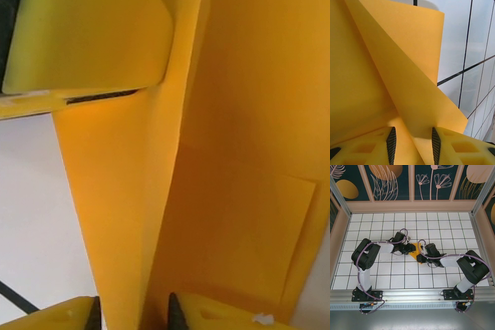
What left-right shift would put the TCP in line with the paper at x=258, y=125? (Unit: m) right: 0.031
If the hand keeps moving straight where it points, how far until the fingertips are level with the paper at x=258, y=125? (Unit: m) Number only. 0.026
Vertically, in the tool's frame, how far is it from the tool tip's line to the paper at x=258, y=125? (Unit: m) up: 0.038
